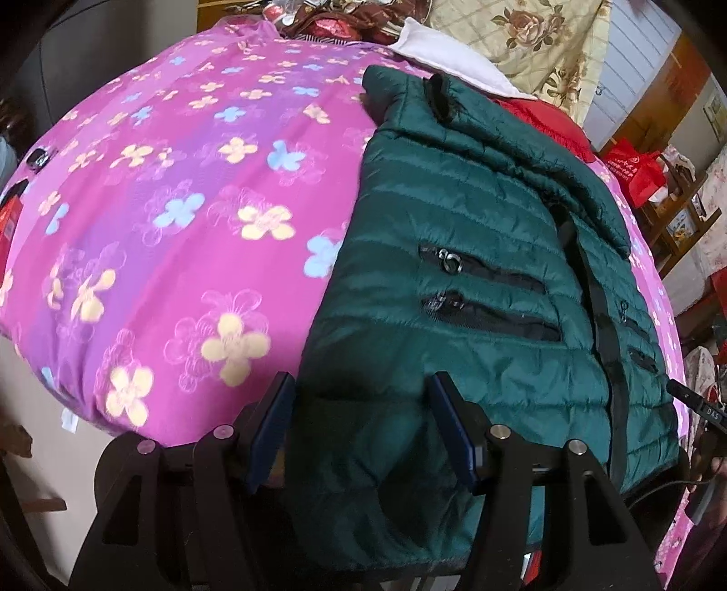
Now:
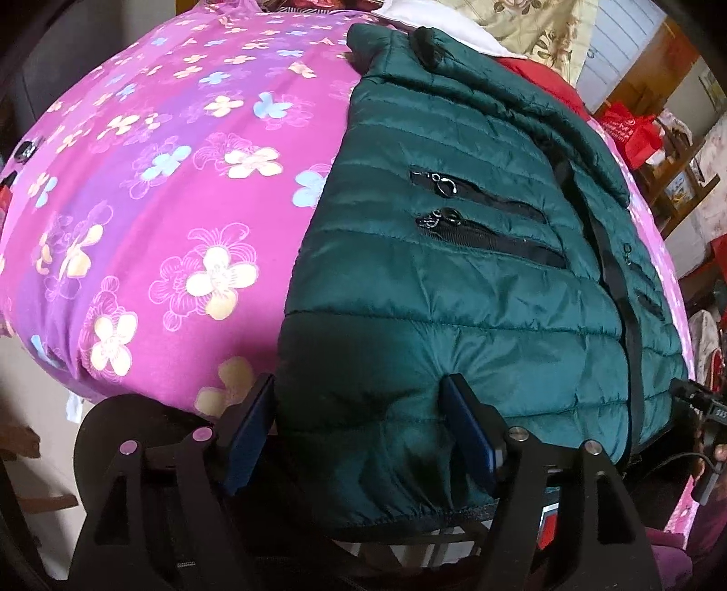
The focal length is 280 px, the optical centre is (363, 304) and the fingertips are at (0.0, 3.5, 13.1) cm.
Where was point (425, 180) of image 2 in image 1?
[433, 257]
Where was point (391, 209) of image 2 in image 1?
[399, 292]
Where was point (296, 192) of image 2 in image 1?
[308, 260]
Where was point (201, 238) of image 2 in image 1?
[215, 303]
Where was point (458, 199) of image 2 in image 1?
[463, 275]
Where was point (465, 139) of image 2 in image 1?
[473, 205]
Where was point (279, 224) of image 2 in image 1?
[291, 295]
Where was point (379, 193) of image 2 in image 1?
[388, 273]
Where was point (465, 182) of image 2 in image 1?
[470, 257]
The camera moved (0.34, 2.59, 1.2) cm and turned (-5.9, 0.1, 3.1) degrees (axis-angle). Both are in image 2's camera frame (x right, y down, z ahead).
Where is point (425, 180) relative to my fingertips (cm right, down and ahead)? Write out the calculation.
In image 1: (433, 257)
Lens distortion: too large to triangulate
Estimated depth ≈ 15.8 cm
Right of the camera ≈ 3.9 cm
Down from the camera ≈ -7.7 cm
Offset = (right, down, depth) − fingertips = (3.9, -7.7, 15.8) − (0.0, 3.5, 13.1) = (3.9, -11.2, 2.7) cm
Between the fingers? no
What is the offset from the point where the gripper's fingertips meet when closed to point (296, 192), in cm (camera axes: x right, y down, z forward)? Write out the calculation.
In image 1: (308, 260)
Lens distortion: too large to triangulate
Estimated depth ≈ 16.3 cm
Right of the camera ≈ -4.2 cm
Down from the camera ≈ -7.1 cm
Offset = (right, down, depth) − fingertips = (-4.2, -7.1, 16.3) − (0.0, 3.5, 13.1) = (-4.2, -10.6, 3.2) cm
Between the fingers? no
